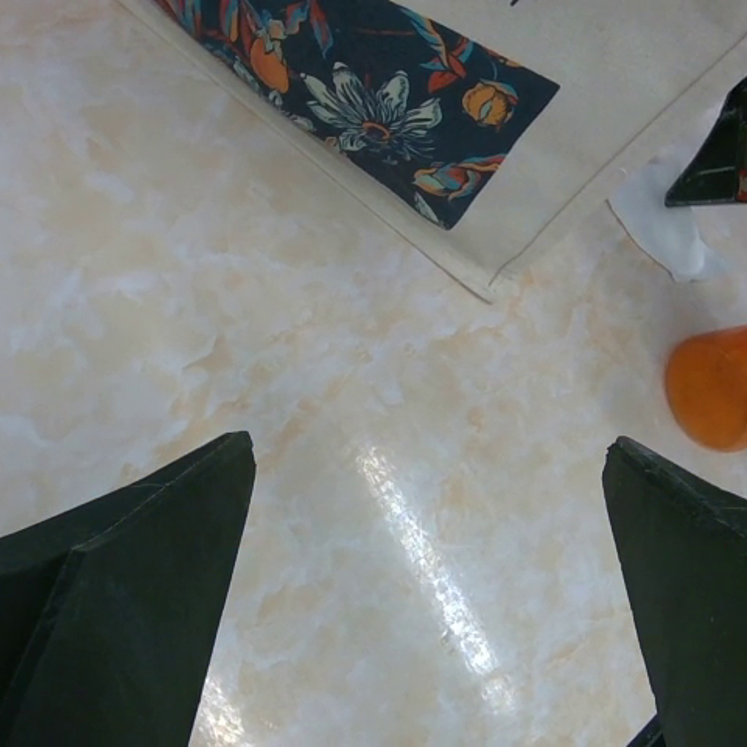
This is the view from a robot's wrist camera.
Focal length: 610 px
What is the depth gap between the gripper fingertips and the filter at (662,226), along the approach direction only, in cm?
Around 32.4 cm.
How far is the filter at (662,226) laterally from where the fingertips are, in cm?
Right by 19.0 cm.
